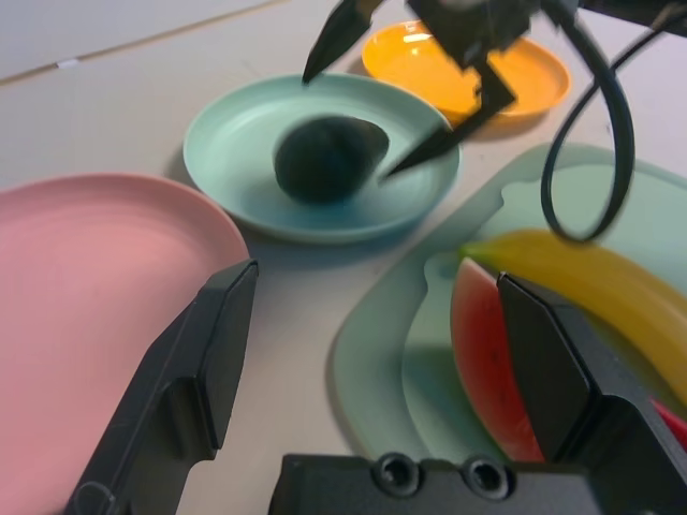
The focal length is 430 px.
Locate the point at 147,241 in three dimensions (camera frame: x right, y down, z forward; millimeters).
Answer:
(-110, -10, 237)

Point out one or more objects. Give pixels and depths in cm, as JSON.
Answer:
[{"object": "avocado", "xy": [324, 158], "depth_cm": 24.6}]

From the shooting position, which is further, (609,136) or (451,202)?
(609,136)

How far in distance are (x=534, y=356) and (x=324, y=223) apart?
174 mm

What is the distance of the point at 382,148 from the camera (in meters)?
0.27

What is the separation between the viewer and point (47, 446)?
0.566 feet

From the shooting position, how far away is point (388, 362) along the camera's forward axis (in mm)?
199

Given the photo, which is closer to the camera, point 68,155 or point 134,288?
point 134,288

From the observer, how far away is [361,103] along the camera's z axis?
13.64 inches

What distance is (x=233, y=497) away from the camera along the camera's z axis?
0.529 feet

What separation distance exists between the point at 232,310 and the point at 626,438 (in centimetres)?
8.3

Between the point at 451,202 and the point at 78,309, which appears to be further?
the point at 451,202

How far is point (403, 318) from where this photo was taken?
0.22m

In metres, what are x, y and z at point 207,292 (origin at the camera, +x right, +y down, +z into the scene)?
(-0.033, 0.008, 0.101)

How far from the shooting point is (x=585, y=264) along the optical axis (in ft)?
0.71

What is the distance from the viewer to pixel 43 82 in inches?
14.65

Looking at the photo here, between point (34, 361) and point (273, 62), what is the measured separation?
1.092 ft

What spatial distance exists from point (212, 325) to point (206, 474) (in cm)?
10.7
